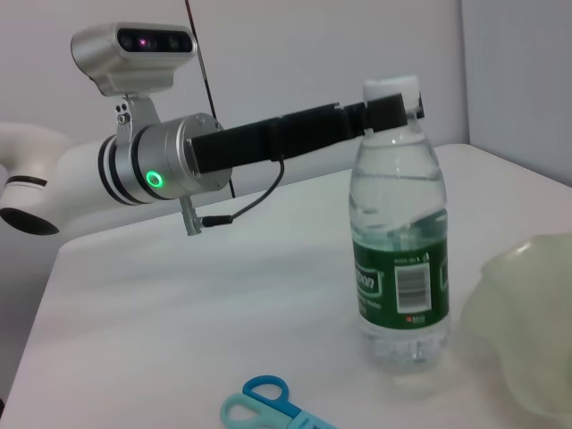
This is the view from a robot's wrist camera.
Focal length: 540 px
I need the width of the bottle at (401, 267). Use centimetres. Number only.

5.7

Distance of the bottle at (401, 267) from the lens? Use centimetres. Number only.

32.2

